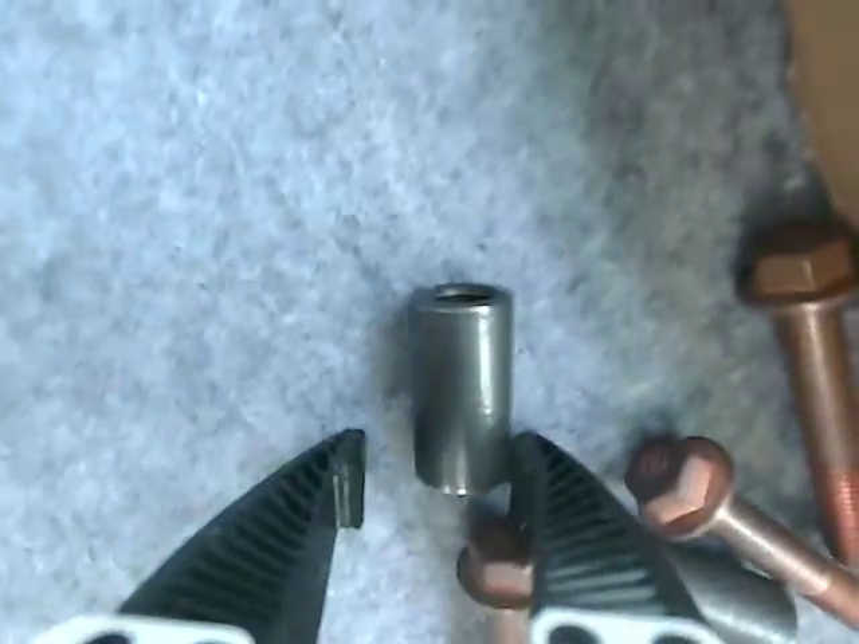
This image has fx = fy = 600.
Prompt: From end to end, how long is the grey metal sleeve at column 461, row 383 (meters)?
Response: 0.037 meters

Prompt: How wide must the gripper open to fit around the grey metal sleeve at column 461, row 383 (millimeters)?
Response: 17 millimeters

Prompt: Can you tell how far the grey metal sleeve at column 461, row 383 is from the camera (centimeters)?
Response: 9.9 centimeters

